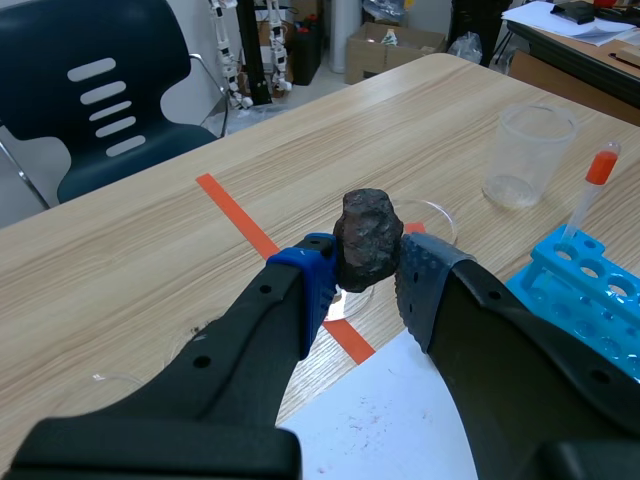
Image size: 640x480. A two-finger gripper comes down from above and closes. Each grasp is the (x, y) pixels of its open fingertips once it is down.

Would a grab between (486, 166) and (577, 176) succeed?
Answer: No

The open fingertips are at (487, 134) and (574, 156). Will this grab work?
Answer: Yes

